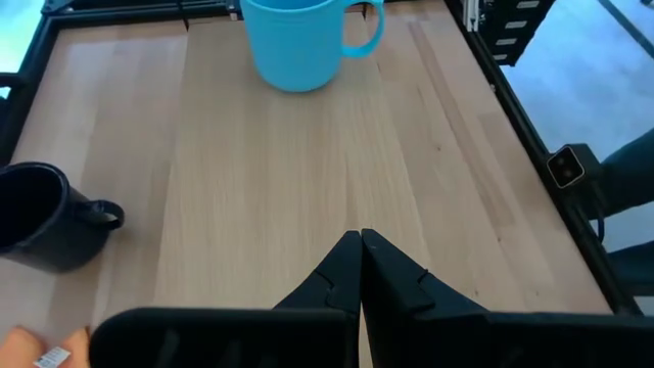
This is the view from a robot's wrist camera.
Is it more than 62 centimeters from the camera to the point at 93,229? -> No.
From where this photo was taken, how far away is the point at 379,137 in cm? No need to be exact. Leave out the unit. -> 30
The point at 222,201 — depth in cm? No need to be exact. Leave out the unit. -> 26
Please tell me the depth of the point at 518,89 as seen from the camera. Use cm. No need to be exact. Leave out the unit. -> 170
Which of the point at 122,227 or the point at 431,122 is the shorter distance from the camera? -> point at 122,227
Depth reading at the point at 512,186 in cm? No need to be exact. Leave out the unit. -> 45
